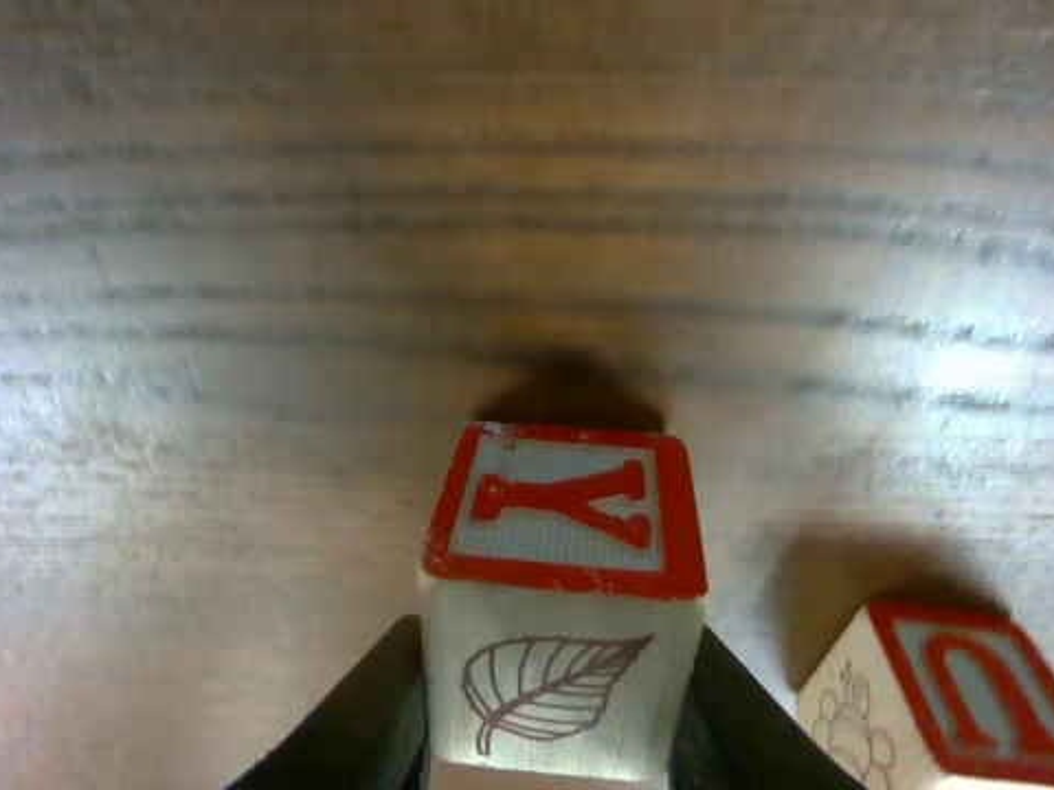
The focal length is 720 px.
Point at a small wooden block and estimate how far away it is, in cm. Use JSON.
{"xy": [558, 593], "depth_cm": 7.2}
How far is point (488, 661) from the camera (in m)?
0.077
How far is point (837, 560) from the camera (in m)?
0.112
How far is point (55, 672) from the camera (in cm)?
12.9
